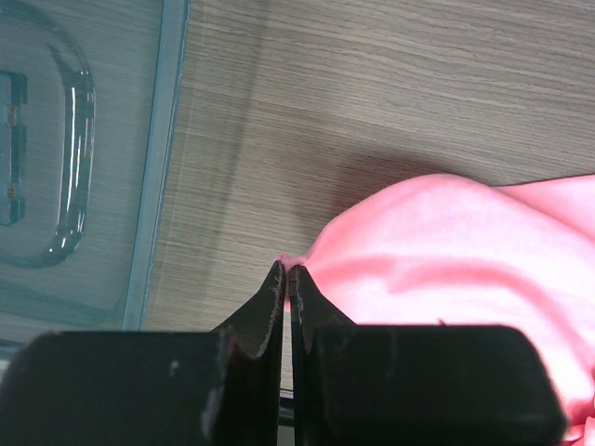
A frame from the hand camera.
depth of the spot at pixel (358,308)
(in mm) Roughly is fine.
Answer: The spot at pixel (358,308) sits about 279 millimeters away.
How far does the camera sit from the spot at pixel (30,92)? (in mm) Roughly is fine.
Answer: The spot at pixel (30,92) sits about 236 millimeters away.
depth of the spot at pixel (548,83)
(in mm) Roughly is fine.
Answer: 230 millimeters, roughly.
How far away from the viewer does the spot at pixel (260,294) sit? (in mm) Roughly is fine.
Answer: It's roughly 106 millimeters from the lens.
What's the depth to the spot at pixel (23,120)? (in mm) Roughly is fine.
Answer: Looks like 242 millimeters.
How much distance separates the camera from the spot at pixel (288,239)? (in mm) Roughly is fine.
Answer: It's roughly 269 millimeters from the lens.
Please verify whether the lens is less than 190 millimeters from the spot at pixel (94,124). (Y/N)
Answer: N.
